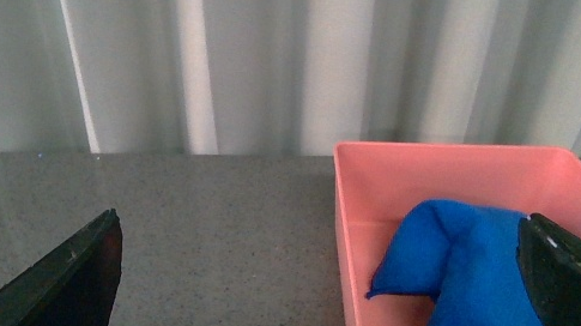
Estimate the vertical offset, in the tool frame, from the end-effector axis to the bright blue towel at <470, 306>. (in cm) 23.8 cm down
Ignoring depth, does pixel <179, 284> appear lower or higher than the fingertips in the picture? lower
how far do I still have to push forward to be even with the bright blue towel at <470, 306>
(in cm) about 16.9 cm
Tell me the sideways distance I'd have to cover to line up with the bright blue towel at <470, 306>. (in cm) 14.4 cm right
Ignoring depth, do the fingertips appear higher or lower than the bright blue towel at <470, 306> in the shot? higher
